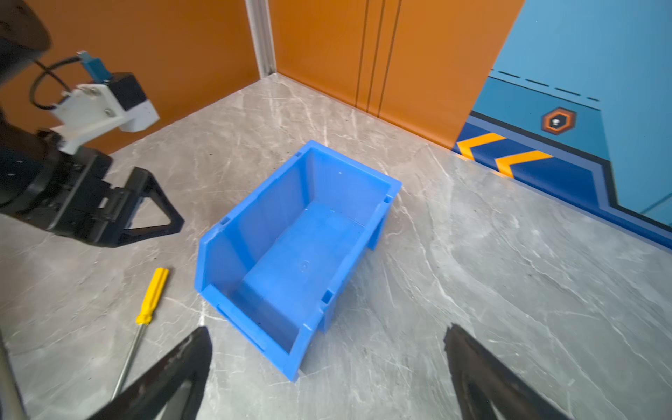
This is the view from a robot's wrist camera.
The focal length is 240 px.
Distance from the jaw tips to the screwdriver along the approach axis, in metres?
0.164 meters
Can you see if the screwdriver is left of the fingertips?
yes
